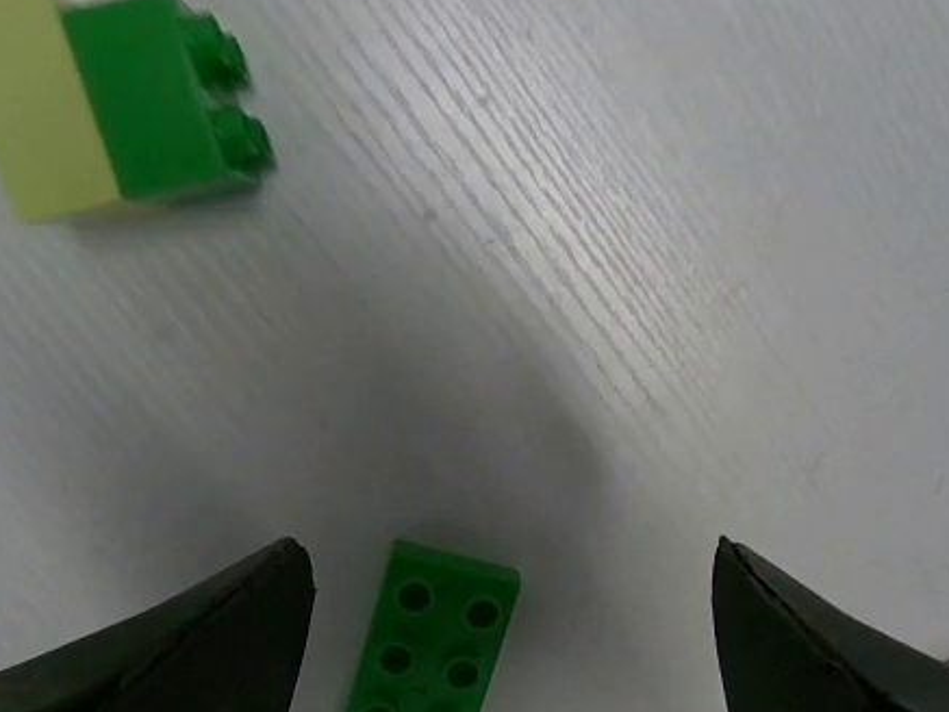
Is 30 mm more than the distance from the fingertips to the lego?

no

